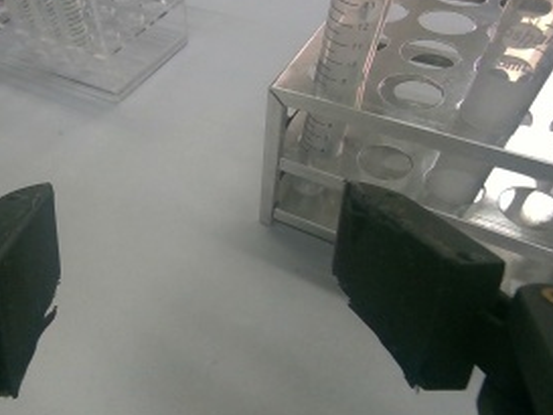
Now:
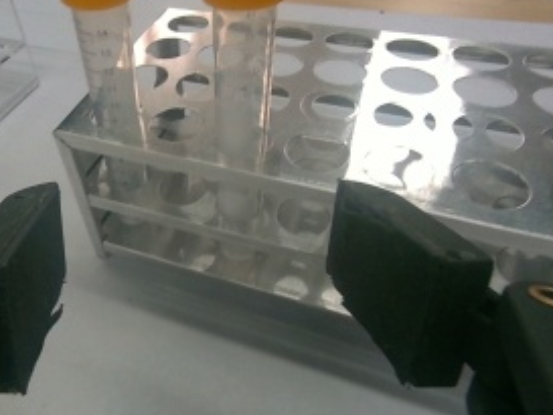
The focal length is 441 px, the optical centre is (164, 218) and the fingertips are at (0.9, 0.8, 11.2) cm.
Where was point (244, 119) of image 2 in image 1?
[512, 91]
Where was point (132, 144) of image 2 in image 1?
[356, 107]
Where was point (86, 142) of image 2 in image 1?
[304, 101]
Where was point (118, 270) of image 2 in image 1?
[284, 239]
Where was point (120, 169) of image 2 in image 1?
[324, 133]
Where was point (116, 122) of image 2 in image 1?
[344, 82]
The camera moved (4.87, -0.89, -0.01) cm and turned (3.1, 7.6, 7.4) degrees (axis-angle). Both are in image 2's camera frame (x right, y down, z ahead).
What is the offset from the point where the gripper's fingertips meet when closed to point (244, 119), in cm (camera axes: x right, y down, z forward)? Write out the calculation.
Same point in image 1: (512, 91)
Lens distortion: small
Without the rotation = (512, 91) rotated by (-3.1, -7.6, -7.4) degrees = (406, 90)
Disparity in x = 406 − 244 = 162 px
Pixels from centre = 406 − 164 = 242 px
Depth = (focal length × move right − pixels from centre × move ahead) ÷ disparity = (441 × 4.87 − 242 × (-0.01)) ÷ 162 = (2147.67 − (-2.42)) ÷ 162 = 2150.09 ÷ 162 = 13.3 cm
Right of the camera = (x − centre x) × depth ÷ focal length = (244 − 164) × 13.3 ÷ 441 = 2.4 cm
Down from the camera = (y − centre y) × depth ÷ focal length = (119 − 218) × 13.3 ÷ 441 = -3.0 cm
Offset = (right, down, depth) − fingertips = (2.4, -3.0, 13.3) − (0.9, 0.8, 11.2) = (1.5, -3.8, 2.1) cm
Would the fingertips close on that exact spot? no
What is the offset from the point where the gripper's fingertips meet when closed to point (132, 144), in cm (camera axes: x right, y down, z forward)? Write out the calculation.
Same point in image 1: (356, 107)
Lens distortion: small
Without the rotation = (356, 107) rotated by (-3.1, -7.6, -7.4) degrees = (275, 118)
Disparity in x = 275 − 132 = 143 px
Pixels from centre = 275 − 164 = 111 px
Depth = (focal length × move right − pixels from centre × move ahead) ÷ disparity = (441 × 4.87 − 111 × (-0.01)) ÷ 143 = (2147.67 − (-1.11)) ÷ 143 = 2148.78 ÷ 143 = 15.0 cm
Right of the camera = (x − centre x) × depth ÷ focal length = (132 − 164) × 15.0 ÷ 441 = -1.1 cm
Down from the camera = (y − centre y) × depth ÷ focal length = (144 − 218) × 15.0 ÷ 441 = -2.5 cm
Offset = (right, down, depth) − fingertips = (-1.1, -2.5, 15.0) − (0.9, 0.8, 11.2) = (-2.0, -3.3, 3.8) cm
Would the fingertips close on that exact spot? no
